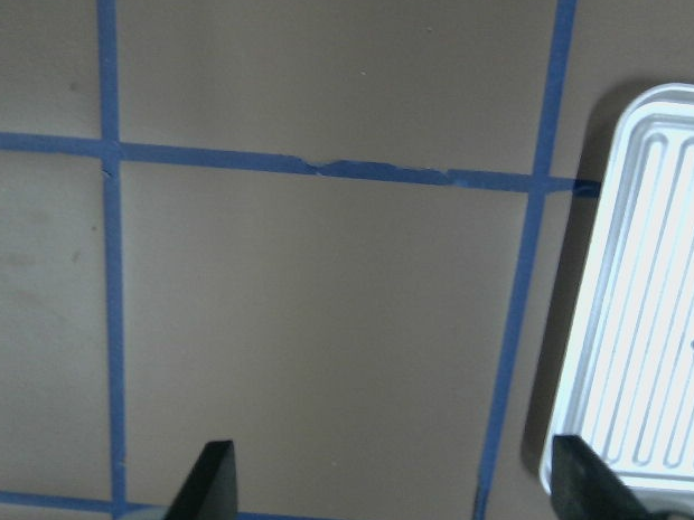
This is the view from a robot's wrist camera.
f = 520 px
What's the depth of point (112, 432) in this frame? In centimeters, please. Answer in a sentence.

Relative to the camera, point (112, 432) sits at a depth of 33.8 cm.

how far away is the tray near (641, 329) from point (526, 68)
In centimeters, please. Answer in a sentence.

Measured point to point, point (526, 68) and the tray near (641, 329) are 16.8 cm apart.

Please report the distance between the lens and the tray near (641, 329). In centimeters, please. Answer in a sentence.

Measured from the camera, the tray near (641, 329) is 30.9 cm away.

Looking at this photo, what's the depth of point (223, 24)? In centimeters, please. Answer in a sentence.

The distance from the camera to point (223, 24) is 27.4 cm.

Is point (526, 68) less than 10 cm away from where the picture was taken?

No

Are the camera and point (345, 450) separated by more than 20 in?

No

